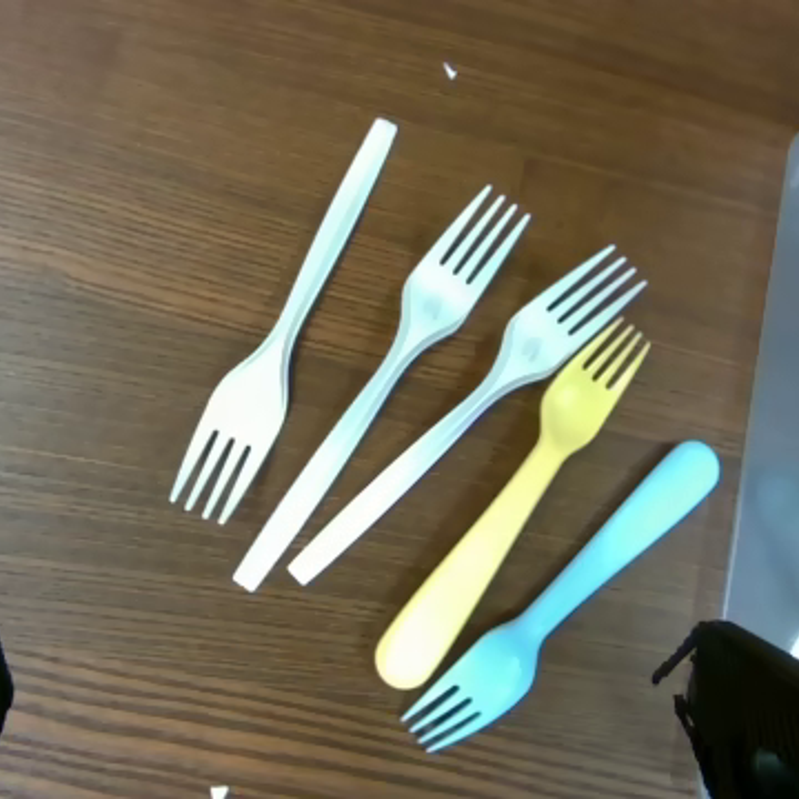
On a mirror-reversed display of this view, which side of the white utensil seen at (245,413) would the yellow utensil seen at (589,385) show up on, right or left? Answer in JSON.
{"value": "left"}
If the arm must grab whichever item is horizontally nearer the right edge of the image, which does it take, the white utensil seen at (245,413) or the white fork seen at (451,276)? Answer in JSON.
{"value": "the white fork"}
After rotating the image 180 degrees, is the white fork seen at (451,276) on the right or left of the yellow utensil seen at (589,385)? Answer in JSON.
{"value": "right"}
